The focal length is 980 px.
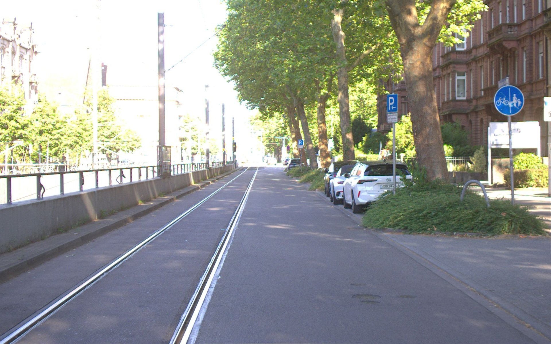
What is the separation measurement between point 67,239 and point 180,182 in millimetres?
23670

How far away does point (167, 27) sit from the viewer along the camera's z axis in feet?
124

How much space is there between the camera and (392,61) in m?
59.4

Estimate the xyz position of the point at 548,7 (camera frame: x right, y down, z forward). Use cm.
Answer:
(1590, -926, 5694)

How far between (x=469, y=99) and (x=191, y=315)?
2674 inches

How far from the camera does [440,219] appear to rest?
755 inches

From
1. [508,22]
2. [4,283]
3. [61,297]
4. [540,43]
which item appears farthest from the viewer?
[508,22]

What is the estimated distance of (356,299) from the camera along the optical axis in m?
10.4

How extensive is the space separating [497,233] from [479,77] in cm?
5877

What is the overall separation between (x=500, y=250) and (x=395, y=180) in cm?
1053

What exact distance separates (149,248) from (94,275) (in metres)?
3.74

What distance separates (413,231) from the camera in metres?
19.5

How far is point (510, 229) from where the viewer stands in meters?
17.8

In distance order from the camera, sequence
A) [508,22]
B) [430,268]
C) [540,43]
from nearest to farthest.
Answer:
[430,268] → [540,43] → [508,22]

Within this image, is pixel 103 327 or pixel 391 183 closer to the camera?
pixel 103 327

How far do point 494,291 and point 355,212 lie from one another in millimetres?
15426

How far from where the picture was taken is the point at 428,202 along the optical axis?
2052 cm

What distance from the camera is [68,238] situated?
16394 mm

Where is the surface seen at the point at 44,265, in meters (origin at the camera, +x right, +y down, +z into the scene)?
(-3.19, 1.34, 13.68)

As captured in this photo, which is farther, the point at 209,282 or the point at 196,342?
the point at 209,282

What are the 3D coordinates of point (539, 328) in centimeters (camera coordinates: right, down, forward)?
(244, 146, 904)

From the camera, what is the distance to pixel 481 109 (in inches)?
2874

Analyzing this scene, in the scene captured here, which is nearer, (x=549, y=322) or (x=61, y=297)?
(x=549, y=322)
